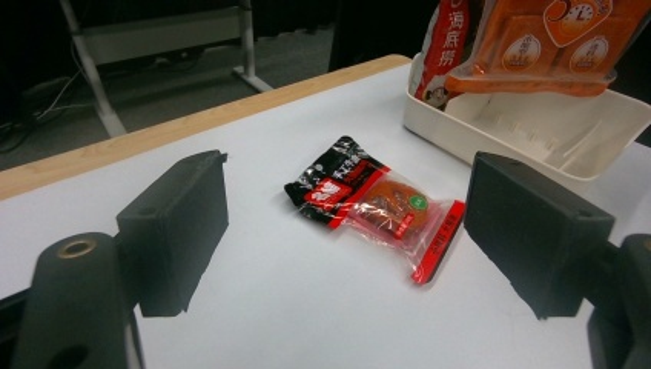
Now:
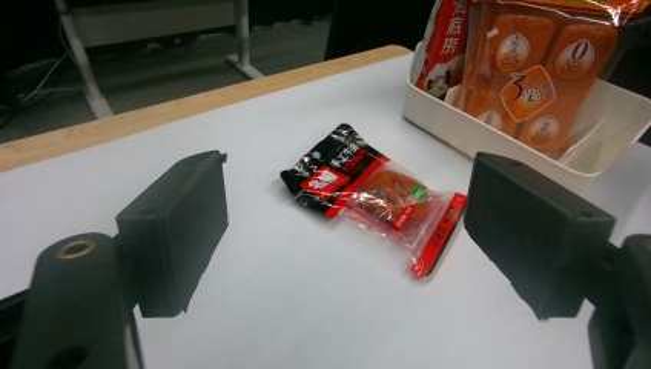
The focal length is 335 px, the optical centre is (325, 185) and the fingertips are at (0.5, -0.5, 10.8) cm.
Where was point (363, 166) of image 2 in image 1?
[364, 177]
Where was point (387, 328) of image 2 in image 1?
[389, 334]
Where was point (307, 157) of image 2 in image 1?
[310, 170]
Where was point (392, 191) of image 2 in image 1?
[392, 201]
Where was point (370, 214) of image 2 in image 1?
[372, 224]
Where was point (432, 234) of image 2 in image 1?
[432, 242]
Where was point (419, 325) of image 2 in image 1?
[420, 330]
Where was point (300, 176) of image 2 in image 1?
[303, 188]
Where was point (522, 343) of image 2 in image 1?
[522, 347]
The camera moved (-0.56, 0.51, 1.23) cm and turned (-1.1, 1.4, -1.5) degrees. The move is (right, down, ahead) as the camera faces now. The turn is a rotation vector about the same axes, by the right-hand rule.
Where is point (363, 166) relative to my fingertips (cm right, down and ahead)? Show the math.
Same point in image 1: (364, 177)
Lens distortion: small
With the camera's turn undone = (364, 177) rotated by (1.1, -1.4, 1.5) degrees = (356, 172)
Shift in x = 356 - 363 = -7 px, too small to triangulate
Estimated depth ≈ 33.5 cm
Right of the camera = (x - centre x) · depth / focal length = (363 - 325) · 33.5 / 335 = 3.8 cm
Down from the camera = (y - centre y) · depth / focal length = (166 - 185) · 33.5 / 335 = -1.9 cm
Offset = (right, down, depth) - fingertips = (3.8, -1.9, 33.5) - (0.5, -0.5, 10.8) = (3.3, -1.4, 22.7) cm
If I closed now, would that point be between the fingertips? no
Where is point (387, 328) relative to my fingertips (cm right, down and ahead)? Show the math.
Same point in image 1: (389, 334)
Lens distortion: small
With the camera's turn undone = (389, 334) rotated by (1.1, -1.4, 1.5) degrees = (376, 327)
Shift in x = 376 - 387 = -11 px
Pixels from centre = 376 - 325 = 51 px
Depth = (focal length · move right - pixels from centre · move ahead) / shift = (335 · (-0.56) - 51 · 1.23) / (-11) = (-187.6 - 62.73) / (-11) = -250.33 / (-11) = 22.8 cm
Right of the camera = (x - centre x) · depth / focal length = (387 - 325) · 22.8 / 335 = 4.2 cm
Down from the camera = (y - centre y) · depth / focal length = (328 - 185) · 22.8 / 335 = 9.7 cm
Offset = (right, down, depth) - fingertips = (4.2, 9.7, 22.8) - (0.5, -0.5, 10.8) = (3.7, 10.2, 12.0) cm
If I closed now, would that point be between the fingertips? no
